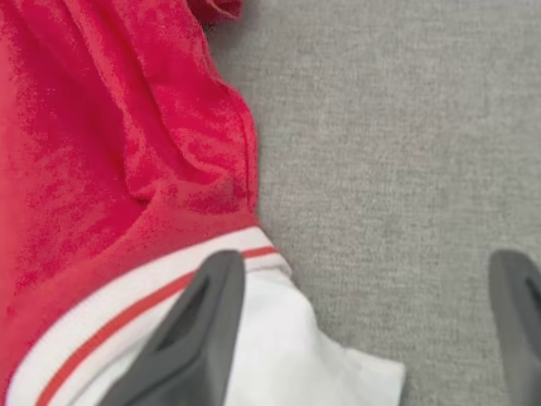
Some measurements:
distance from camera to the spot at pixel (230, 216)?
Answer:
18.9 centimeters.
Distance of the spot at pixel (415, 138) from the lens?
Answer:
21.1 centimeters.
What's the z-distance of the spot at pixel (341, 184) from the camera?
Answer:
20.4 centimeters.
